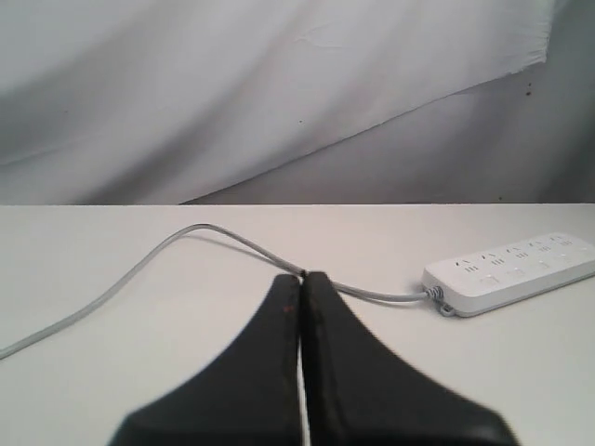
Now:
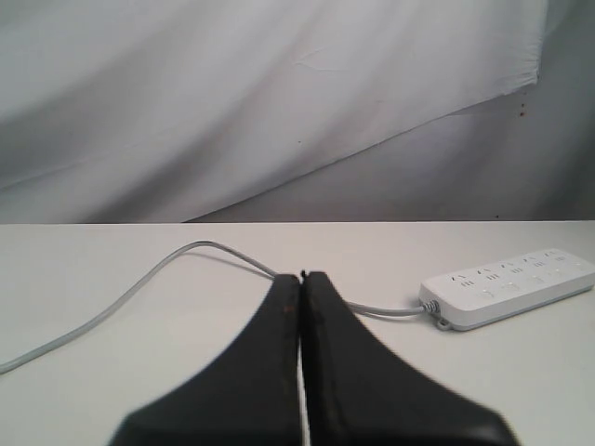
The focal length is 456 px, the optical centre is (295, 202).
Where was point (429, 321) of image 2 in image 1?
[432, 307]
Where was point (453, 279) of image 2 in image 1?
[457, 264]
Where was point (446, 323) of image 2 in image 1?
[450, 309]
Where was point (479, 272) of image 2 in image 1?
[483, 257]
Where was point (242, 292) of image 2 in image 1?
[242, 276]
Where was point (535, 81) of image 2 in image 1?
[543, 59]
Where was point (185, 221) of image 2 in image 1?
[183, 203]
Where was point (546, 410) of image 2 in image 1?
[551, 399]
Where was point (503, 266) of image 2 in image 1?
[508, 250]
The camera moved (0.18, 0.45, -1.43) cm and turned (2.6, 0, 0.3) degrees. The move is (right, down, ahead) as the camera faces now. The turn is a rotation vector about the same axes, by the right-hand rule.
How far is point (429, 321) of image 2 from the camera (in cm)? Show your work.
Match in image 1: (432, 307)
Lens distortion: small
Corrected for the turn = (432, 307) rotated by (-2.6, 0, -0.3) degrees = (434, 328)
Parallax in y = 328 - 321 = 7 px, too small to triangulate
Estimated depth ~ 50.1 cm
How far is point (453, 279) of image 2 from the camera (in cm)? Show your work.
Match in image 1: (457, 264)
Lens distortion: small
Corrected for the turn = (457, 264) rotated by (-2.6, 0, -0.3) degrees = (459, 284)
Parallax in x = 459 - 453 = 6 px, too small to triangulate
Estimated depth ~ 53.9 cm
